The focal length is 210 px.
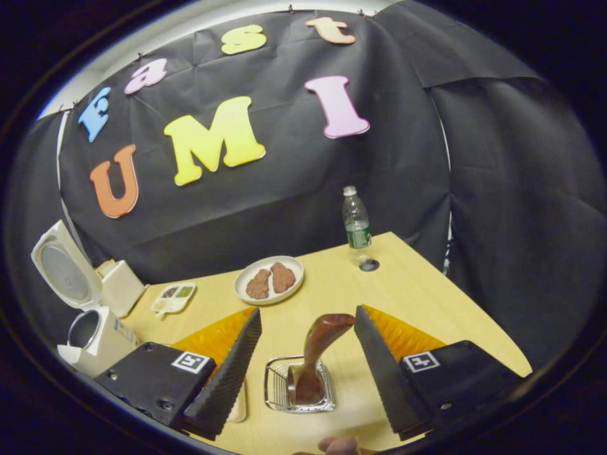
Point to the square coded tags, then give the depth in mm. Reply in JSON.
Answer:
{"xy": [186, 363], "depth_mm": 57}

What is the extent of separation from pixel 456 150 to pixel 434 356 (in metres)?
0.877

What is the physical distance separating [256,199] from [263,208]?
4.5 centimetres

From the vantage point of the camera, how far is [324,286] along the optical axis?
471 mm

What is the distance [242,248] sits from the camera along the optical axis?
73.7 centimetres

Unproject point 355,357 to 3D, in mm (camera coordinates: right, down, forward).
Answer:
(85, 242, 259)

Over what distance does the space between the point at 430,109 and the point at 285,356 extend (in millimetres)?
1074

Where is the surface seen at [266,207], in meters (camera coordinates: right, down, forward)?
(-0.130, -0.080, 0.701)

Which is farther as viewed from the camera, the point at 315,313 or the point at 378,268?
the point at 378,268

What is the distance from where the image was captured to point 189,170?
2.107 ft

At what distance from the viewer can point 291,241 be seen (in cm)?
74.8

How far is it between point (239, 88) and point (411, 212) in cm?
89.4

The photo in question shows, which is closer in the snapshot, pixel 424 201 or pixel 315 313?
pixel 315 313

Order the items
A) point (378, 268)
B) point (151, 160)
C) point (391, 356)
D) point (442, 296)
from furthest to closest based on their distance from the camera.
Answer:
1. point (151, 160)
2. point (378, 268)
3. point (442, 296)
4. point (391, 356)

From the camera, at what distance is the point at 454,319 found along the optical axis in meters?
0.255

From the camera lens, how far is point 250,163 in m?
0.659

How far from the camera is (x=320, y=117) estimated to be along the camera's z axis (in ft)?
2.053

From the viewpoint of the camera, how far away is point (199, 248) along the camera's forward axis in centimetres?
71.9

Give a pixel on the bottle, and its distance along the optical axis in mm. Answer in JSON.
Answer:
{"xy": [356, 226], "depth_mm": 470}
